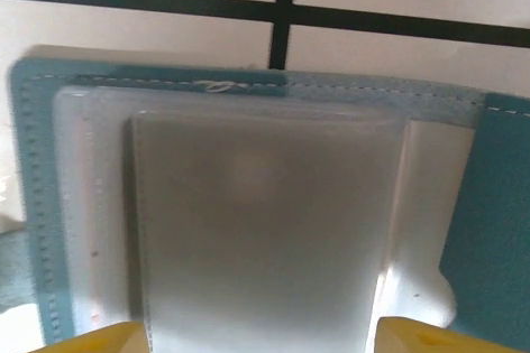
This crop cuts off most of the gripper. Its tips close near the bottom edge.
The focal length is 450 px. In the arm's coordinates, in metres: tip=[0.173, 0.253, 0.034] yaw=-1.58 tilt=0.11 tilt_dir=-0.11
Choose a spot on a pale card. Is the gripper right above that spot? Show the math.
Pale card: pixel (257, 244)
Spot straight below the gripper: (259, 315)
Offset right in the picture ≈ 0.000 m
Offset up in the picture ≈ 0.019 m
Picture right, in the arm's axes = (cos(yaw), sin(yaw)) = (cos(-1.58), sin(-1.58)) = (-0.009, -1.000)
Picture up, in the arm's axes = (-sin(yaw), cos(yaw)) = (1.000, -0.009)
Move = offset right * picture right + offset up * picture up = 0.000 * (-0.009, -1.000) + 0.019 * (1.000, -0.009) = (0.019, 0.000) m
Target = tip + move = (0.173, 0.253) + (0.019, 0.000) = (0.192, 0.253) m
Distance to move = sqrt(0.019^2 + 0.000^2) = 0.019 m
Lined up (within 0.02 m)? 0.019 < 0.02, so yes
